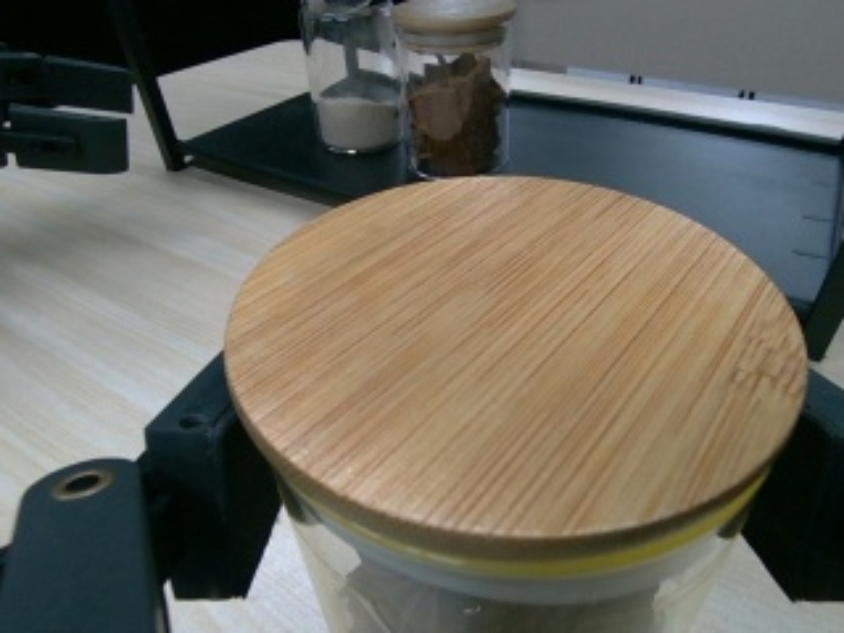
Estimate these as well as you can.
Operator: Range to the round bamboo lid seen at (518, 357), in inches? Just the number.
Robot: 2.2
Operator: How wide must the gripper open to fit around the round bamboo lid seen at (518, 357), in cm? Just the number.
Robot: 5.6
